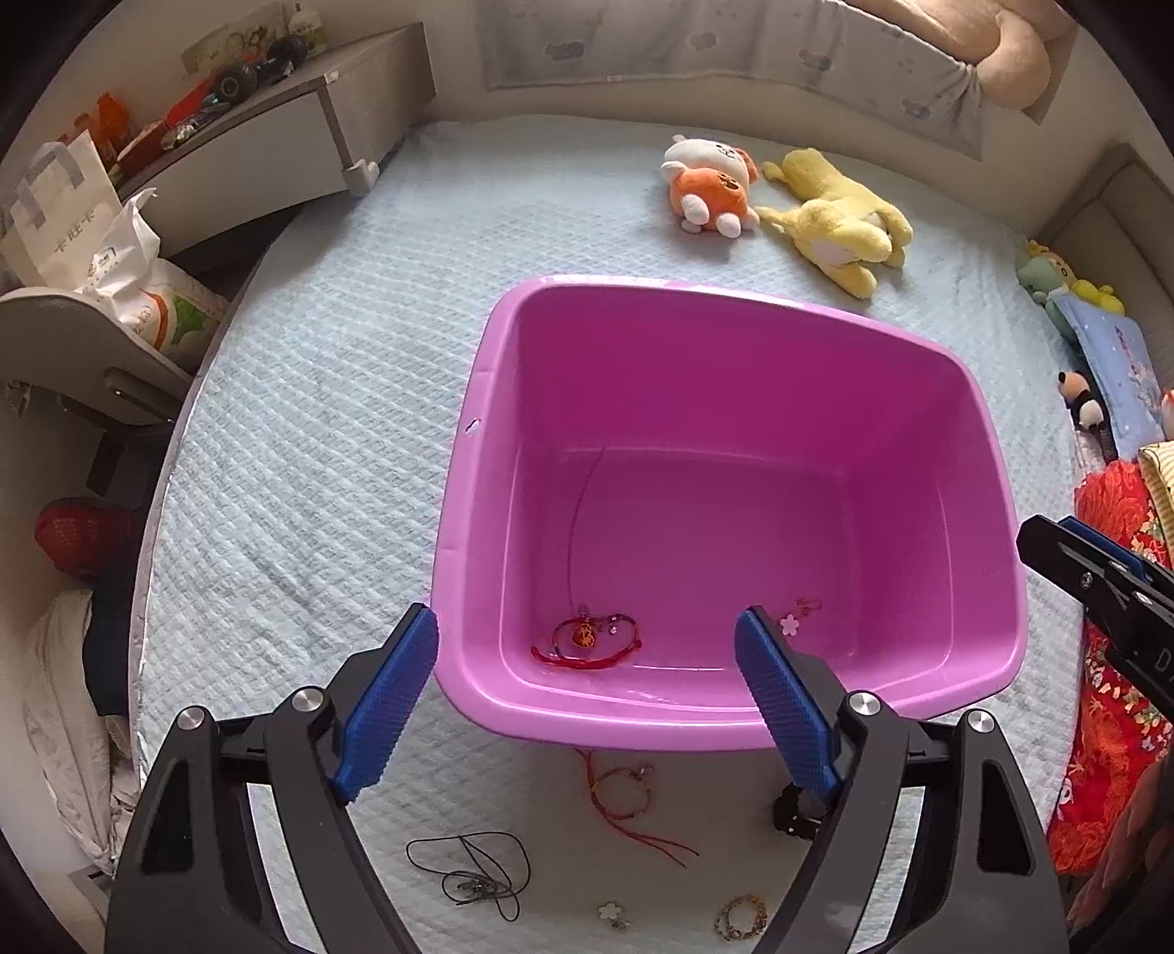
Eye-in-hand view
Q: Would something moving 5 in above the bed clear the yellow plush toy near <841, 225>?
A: Yep
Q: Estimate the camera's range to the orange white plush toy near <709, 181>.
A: 18.6 in
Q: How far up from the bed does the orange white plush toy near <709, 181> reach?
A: 3.5 in
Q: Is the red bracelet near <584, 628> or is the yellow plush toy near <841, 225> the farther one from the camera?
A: The yellow plush toy
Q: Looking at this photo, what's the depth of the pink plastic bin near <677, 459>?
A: 16.1 in
